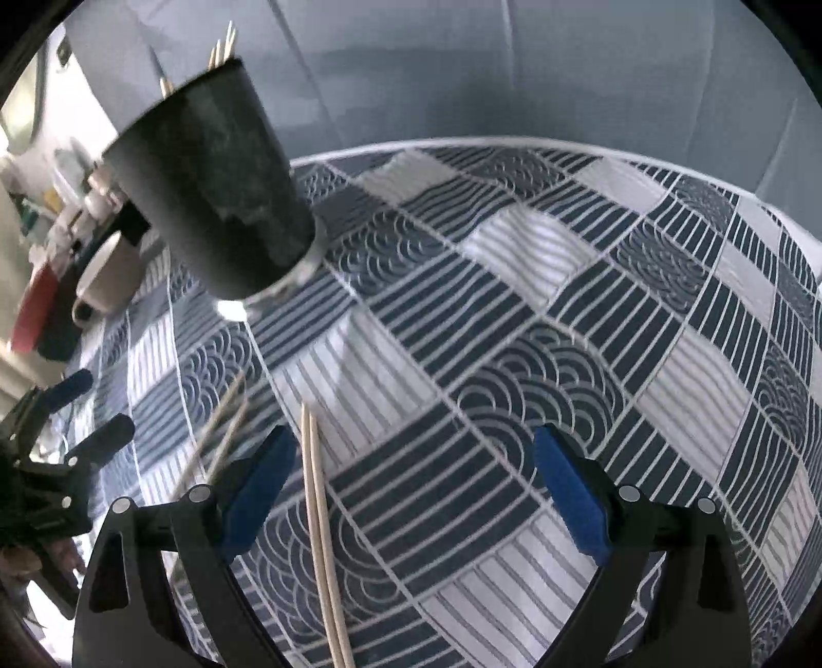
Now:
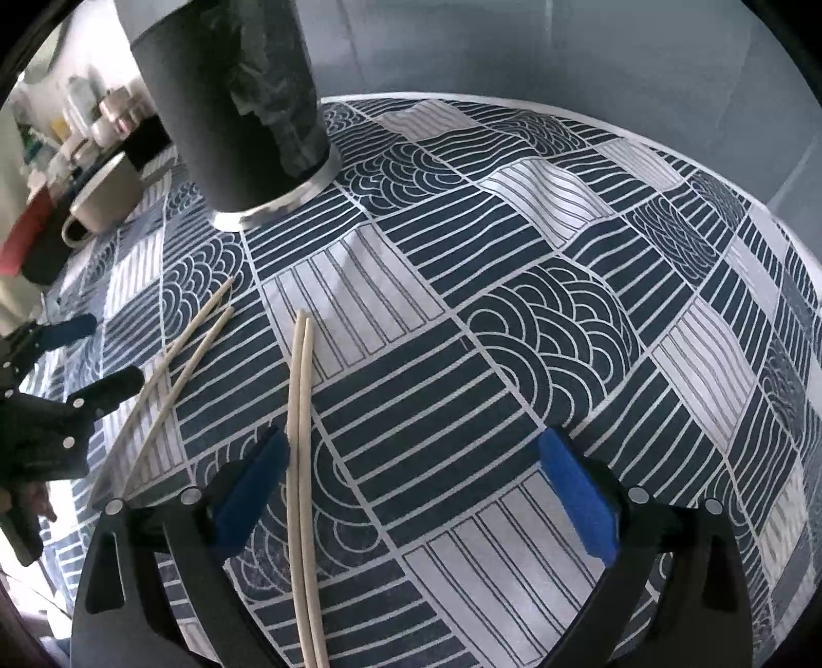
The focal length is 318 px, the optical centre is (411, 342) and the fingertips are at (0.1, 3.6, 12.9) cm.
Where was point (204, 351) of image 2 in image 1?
[231, 441]
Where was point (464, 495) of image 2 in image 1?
[465, 551]
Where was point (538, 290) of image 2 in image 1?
[522, 360]
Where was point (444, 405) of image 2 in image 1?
[443, 480]
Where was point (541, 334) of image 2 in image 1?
[526, 405]
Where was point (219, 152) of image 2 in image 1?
[210, 254]
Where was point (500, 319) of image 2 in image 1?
[488, 397]
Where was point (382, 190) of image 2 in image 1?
[369, 268]
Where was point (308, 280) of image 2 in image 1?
[312, 371]
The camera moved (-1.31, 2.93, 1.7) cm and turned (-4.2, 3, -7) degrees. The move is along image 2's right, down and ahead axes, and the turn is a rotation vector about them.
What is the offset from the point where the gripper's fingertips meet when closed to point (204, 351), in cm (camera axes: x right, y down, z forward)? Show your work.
Match in image 1: (231, 441)
Lens distortion: too large to triangulate
Depth by eye ~ 14.4 cm
Right of the camera ~ -11.1 cm
Down from the camera ~ 0.5 cm
Offset = (right, down, depth) - fingertips = (-11.1, 0.5, 14.4) - (0.1, 3.6, 12.9) = (-11.2, -3.1, 1.5) cm
Between the fingers? no
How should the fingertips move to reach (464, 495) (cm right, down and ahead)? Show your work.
Match in image 1: (465, 551)
Lens distortion: large, but it has little effect on this depth
Corrected for the turn = (465, 551) rotated by (4.2, -3, 7) degrees = (423, 522)
Shift in x = 423 - 464 = -41 px
Pixels from centre = 423 - 411 = 12 px
Depth = (focal length * move right - pixels from centre * move ahead) / shift = (318 * (-1.31) - 12 * 1.7) / (-41) = (-416.58 - 20.4) / (-41) = -436.98 / (-41) = 10.7 cm
Right of the camera ~ 2.0 cm
Down from the camera ~ 5.7 cm
Offset = (right, down, depth) - fingertips = (2.0, 5.7, 10.7) - (0.1, 3.6, 12.9) = (1.9, 2.1, -2.2) cm
Between the fingers? maybe
